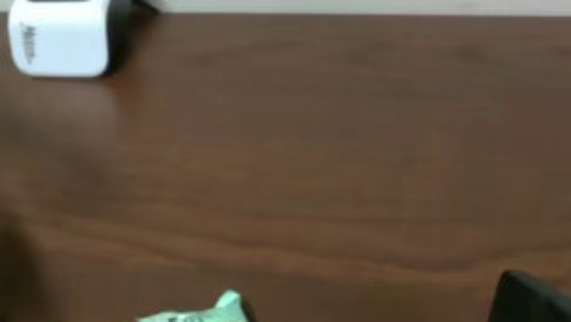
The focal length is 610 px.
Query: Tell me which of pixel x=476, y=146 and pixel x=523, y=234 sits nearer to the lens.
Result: Pixel x=523, y=234.
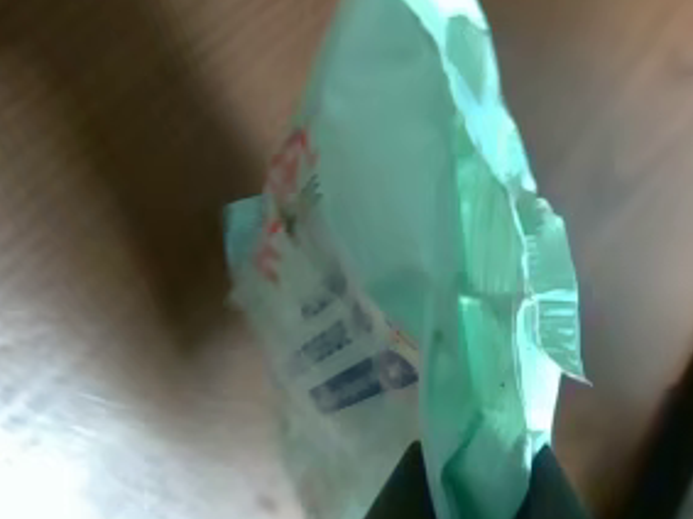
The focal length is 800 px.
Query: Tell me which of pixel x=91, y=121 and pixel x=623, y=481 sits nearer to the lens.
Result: Pixel x=91, y=121.
